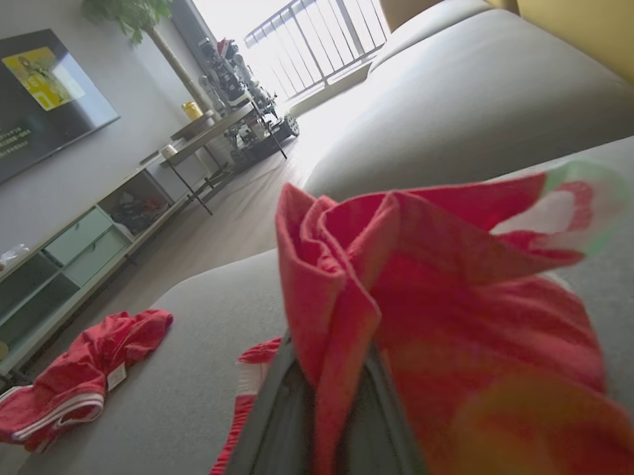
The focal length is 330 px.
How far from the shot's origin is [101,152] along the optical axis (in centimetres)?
260.2

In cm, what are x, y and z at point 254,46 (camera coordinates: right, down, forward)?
(-70.6, -216.1, 384.9)

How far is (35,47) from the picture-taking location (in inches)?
91.50

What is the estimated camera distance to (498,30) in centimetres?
83.5

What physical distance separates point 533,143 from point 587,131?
0.062 metres

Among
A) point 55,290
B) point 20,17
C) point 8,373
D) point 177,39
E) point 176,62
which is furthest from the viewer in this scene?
point 177,39

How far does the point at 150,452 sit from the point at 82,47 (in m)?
3.450

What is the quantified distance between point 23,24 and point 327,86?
263.0cm

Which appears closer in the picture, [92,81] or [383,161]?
[383,161]

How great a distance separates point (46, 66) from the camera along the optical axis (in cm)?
235.4

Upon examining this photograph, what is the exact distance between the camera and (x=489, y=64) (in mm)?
635

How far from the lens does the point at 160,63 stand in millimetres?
3316

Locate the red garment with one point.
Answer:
[448, 311]

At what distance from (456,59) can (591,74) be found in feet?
1.311

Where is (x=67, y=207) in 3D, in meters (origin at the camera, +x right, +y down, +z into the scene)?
(-1.741, -0.209, 2.291)

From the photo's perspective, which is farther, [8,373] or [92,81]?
[92,81]

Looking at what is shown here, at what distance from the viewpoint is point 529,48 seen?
61.8 centimetres

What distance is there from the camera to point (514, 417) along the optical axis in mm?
113
